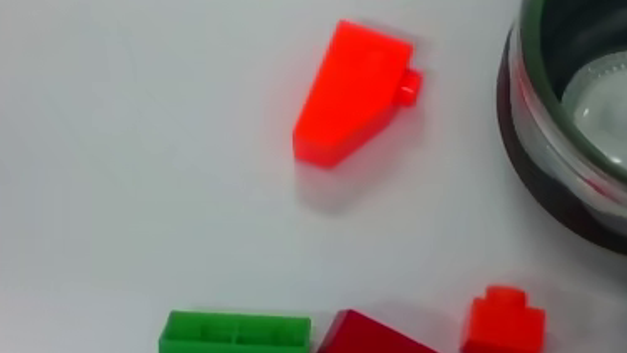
Operator: If the red wedge block at (350,92) drifted to the right in the image, would it gain clearance from the green block at (233,350)?
a: no
b: yes
Robot: b
Operator: After a 180-degree roll of the camera about its lens axis, is the red wedge block at (350,92) pictured to the left or right of the green block at (233,350)?
a: right
b: left
Robot: b
